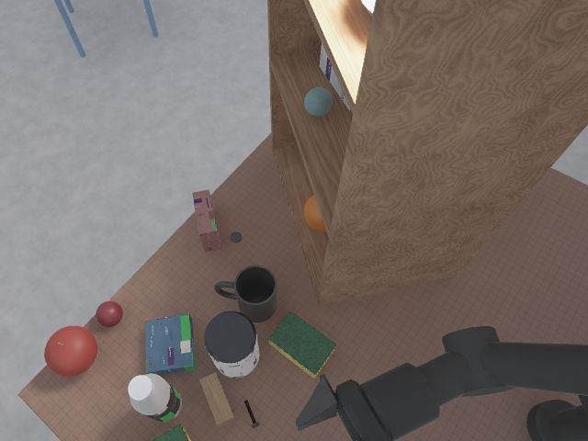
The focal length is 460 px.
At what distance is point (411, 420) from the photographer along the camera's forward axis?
1.514 ft

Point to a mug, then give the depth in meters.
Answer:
(253, 290), 0.779 meters

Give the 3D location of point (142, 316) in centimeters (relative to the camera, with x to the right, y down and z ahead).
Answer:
(-25.5, 16.2, 75.5)

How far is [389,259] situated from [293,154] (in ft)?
1.114

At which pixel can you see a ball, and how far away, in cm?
[318, 101], 63.7 cm

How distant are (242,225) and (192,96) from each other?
1.442 meters

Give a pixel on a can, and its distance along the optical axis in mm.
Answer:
[232,344], 628 mm

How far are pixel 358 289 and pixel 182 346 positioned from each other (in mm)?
295

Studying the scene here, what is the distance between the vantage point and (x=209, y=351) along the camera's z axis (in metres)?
0.624

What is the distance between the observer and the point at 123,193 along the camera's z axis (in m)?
1.831

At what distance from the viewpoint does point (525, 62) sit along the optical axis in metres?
0.371

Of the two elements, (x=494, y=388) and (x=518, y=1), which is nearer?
(x=518, y=1)

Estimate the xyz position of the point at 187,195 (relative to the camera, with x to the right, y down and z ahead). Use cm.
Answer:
(-43.3, -10.3, 183.4)

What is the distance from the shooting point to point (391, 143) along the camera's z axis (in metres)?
0.419

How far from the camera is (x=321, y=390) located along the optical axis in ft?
1.589

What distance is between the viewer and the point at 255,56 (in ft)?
7.360

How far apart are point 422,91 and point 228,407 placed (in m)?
0.518

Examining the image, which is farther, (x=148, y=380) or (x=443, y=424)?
(x=443, y=424)

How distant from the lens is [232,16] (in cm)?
239.4

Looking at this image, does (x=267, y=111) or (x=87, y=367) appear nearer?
(x=87, y=367)
